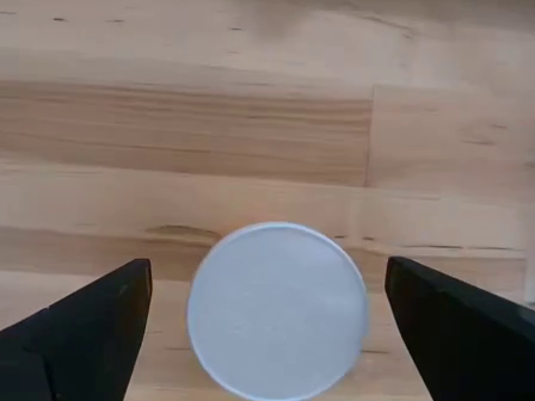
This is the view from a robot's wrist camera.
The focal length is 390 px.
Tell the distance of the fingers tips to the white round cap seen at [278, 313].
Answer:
17 mm
